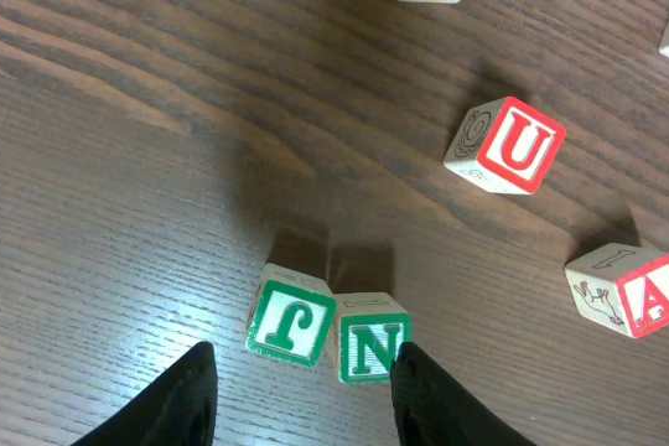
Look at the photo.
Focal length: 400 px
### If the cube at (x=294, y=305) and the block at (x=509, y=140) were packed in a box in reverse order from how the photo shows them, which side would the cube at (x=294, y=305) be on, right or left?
right

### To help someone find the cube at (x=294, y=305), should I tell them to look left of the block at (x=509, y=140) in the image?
yes

